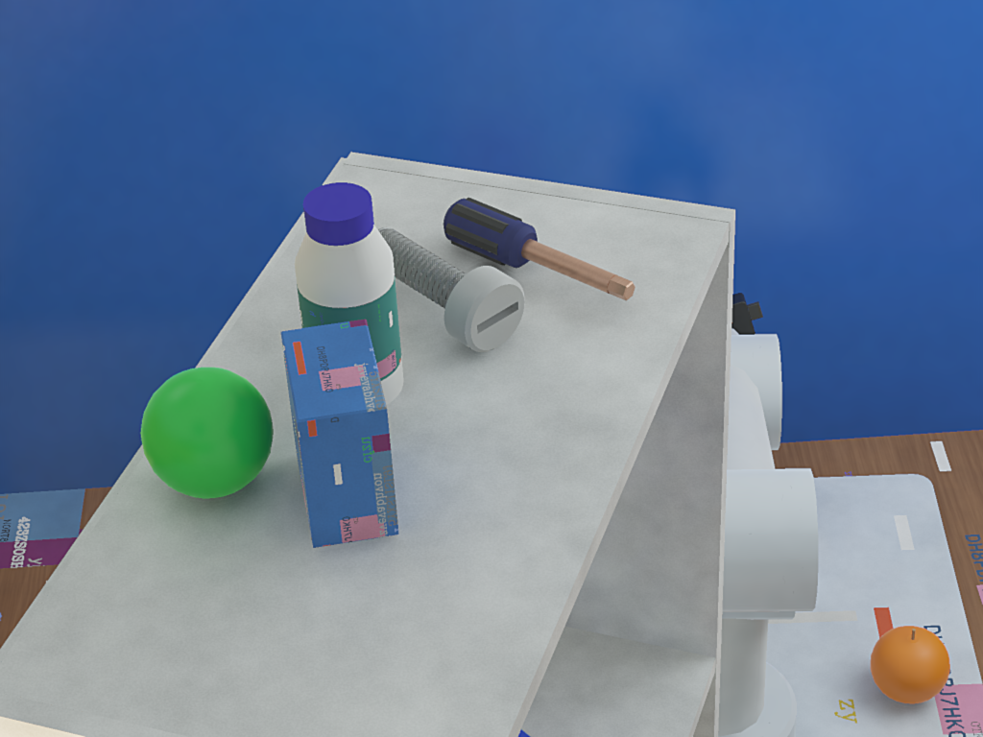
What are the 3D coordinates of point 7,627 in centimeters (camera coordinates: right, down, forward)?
(-40.1, 21.4, 180.0)

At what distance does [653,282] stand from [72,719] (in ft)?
1.203

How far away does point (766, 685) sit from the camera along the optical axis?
5.458ft

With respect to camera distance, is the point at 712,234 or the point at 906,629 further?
the point at 906,629

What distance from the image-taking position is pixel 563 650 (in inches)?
51.26

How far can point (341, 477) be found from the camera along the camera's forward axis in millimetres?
900

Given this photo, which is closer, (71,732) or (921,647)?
(71,732)

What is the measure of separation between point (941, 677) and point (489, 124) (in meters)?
0.606

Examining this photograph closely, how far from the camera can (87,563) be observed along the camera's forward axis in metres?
0.921

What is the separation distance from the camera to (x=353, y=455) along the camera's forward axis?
89.4 cm

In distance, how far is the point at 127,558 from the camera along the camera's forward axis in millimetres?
922

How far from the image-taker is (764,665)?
1613 millimetres

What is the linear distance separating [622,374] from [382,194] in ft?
0.640

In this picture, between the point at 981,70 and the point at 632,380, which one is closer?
the point at 632,380

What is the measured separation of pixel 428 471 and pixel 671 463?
281mm

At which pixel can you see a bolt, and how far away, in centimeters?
[464,297], 100.1 centimeters

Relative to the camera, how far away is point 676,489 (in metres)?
1.219

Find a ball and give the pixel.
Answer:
[206, 432]

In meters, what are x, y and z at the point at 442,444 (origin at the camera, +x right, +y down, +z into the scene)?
(-0.022, 0.034, 0.971)
